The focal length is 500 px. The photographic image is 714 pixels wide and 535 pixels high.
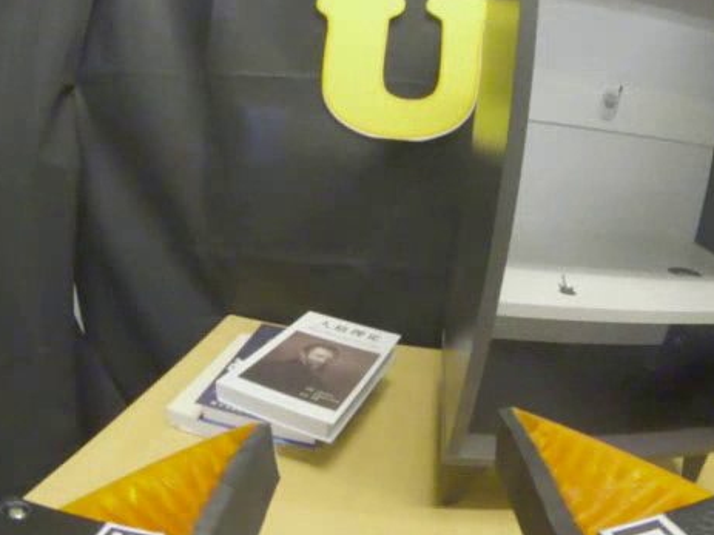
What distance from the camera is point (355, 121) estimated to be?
34.52 inches

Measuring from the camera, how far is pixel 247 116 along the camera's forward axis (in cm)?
91.3

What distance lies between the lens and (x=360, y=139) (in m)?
0.898

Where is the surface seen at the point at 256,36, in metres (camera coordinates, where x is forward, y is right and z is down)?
(0.866, -0.208, -0.514)

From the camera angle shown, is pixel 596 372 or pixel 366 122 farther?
pixel 366 122

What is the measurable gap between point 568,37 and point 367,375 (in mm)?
607

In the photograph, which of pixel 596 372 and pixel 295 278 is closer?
pixel 596 372

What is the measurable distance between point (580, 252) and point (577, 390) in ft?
0.691

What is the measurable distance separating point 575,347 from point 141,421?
675mm

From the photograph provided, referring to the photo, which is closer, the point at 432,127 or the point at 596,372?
the point at 596,372

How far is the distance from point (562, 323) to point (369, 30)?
68.4cm

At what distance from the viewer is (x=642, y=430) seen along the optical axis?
0.496 m

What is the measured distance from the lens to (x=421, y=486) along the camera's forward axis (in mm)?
607

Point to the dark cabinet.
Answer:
(495, 88)

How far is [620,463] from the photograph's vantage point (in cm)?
11.6

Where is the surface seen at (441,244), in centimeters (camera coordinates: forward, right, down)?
(93.2, 16.2, -4.8)

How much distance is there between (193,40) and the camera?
880 mm

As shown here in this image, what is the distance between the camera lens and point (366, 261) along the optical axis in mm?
971
